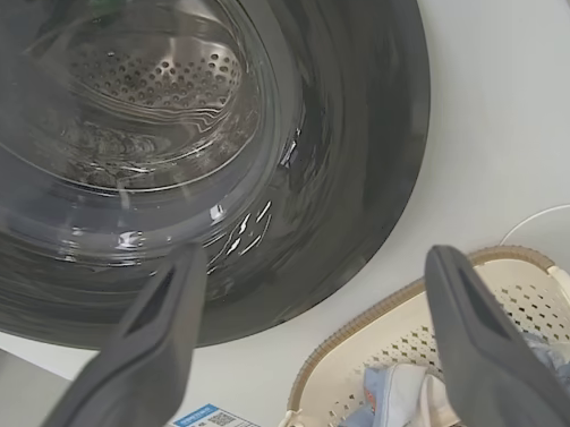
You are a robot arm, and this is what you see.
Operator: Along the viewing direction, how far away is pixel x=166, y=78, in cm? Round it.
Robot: 44 centimeters or so.
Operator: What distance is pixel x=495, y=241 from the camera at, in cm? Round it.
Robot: Looks like 50 centimeters.
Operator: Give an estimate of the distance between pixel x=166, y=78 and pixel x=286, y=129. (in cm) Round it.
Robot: approx 11 centimeters
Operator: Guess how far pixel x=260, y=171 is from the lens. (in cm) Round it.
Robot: Around 46 centimeters.
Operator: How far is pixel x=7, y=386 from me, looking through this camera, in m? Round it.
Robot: The camera is 1.57 meters from pixel x=7, y=386.
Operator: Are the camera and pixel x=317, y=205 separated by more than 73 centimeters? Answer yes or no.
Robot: no
